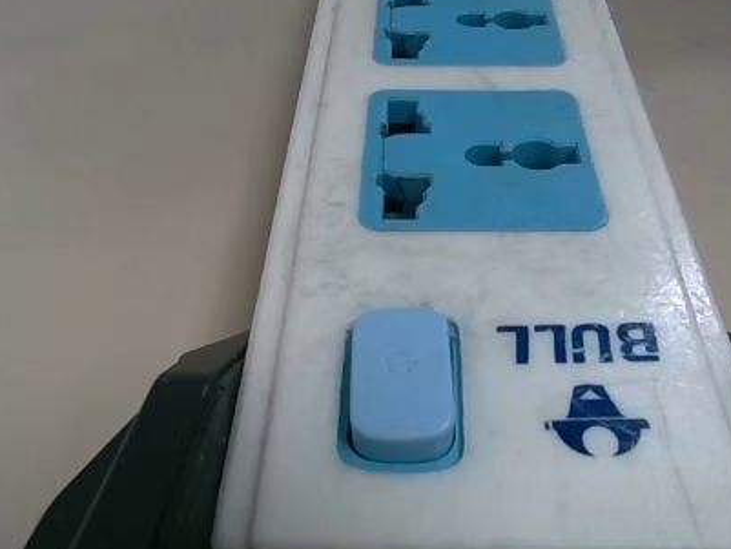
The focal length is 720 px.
* **camera-to-surface at column 316, row 411 distance:** 7.5 cm.
* **farthest of the surface at column 456, row 513 and the surface at column 225, row 225:** The surface at column 225, row 225.
* **sensor-to-surface at column 642, row 241 distance:** 9.0 cm.
* **depth at the surface at column 86, row 343:** 12.5 cm.
* **lens-to-surface at column 553, row 455 distance:** 7.1 cm.
* **the surface at column 411, row 194 distance to camera:** 10.3 cm.
